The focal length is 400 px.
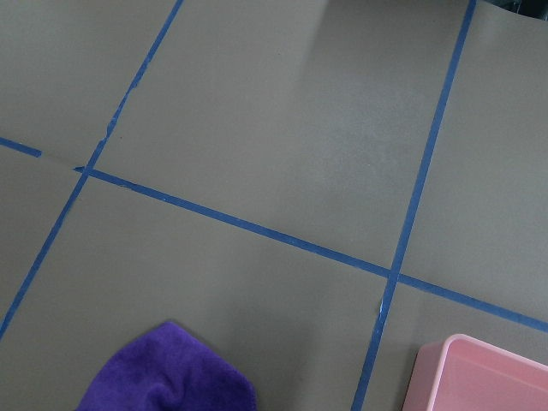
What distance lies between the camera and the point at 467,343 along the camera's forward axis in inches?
13.49

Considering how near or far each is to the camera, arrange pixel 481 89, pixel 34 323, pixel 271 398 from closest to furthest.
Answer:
pixel 271 398 → pixel 34 323 → pixel 481 89

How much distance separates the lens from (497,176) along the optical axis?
0.47 m

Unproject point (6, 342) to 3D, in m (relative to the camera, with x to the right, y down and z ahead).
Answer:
(-0.307, 0.158, 0.450)

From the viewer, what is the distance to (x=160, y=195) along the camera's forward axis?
1.621 ft

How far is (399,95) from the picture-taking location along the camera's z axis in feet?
1.69

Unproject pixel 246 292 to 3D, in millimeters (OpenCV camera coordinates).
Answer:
(-33, 101, 452)

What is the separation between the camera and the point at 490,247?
1.476 ft

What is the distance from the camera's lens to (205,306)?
1.477 ft

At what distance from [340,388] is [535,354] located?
208 millimetres

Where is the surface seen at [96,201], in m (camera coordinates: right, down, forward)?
(-0.224, -0.003, 0.496)

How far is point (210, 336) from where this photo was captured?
440 millimetres

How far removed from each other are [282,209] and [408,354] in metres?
0.21

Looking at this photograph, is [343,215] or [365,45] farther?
[365,45]

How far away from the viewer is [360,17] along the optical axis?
0.56 m

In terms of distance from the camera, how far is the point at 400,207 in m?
0.47

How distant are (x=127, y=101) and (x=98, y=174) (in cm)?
10.9

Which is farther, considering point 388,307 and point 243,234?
point 243,234

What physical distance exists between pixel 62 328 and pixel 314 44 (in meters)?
0.48

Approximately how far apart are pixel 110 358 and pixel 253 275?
18.3 cm

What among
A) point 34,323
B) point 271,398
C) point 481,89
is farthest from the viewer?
point 481,89

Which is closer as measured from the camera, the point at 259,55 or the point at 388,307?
the point at 388,307

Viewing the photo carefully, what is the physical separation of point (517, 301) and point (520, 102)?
252 mm
